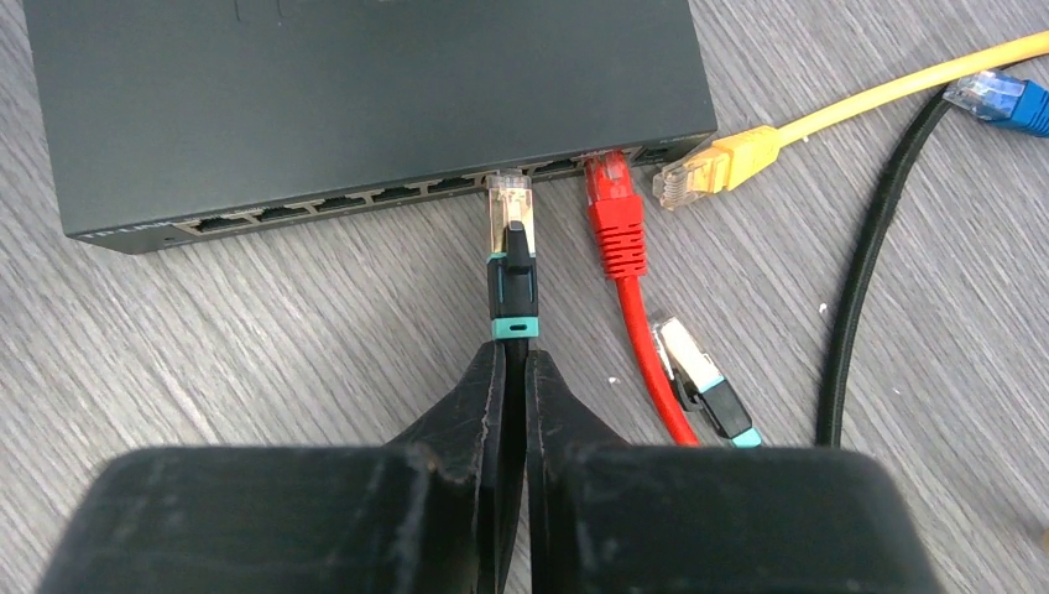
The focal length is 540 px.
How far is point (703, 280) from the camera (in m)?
0.164
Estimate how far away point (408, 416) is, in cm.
14.8
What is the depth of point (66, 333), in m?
0.137
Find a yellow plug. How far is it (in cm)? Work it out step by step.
Position in the image: (741, 154)
Endpoints: (709, 147), (730, 188)
Apparent size = √((730 - 709)² + (188 - 147)²) = 46 px
Actual size ≈ 1.3 cm
Distance from the camera = focal length · actual size / apparent size = 540 · 1.3 / 46 = 15.3 cm
